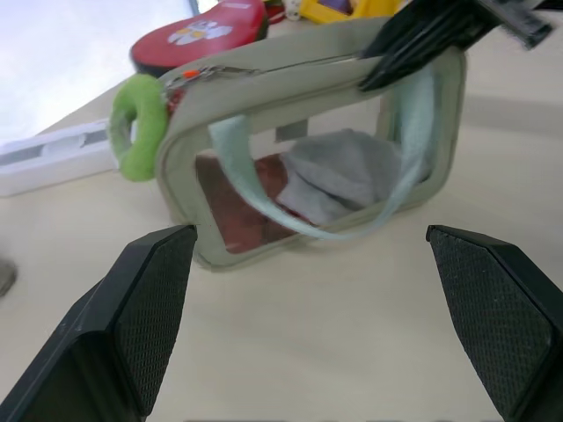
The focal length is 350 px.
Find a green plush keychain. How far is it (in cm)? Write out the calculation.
Location: (137, 101)
Edges: (126, 177), (148, 76)
Span in pixels = √((148 − 126)² + (177 − 76)²) = 103 px
Physical span ≈ 7.1 cm
Distance = focal length × physical span ÷ span in pixels = 350 × 7.1 ÷ 103 = 24.1 cm
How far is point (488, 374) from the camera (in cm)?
7.3
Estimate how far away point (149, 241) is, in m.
0.080
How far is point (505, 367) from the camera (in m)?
0.068
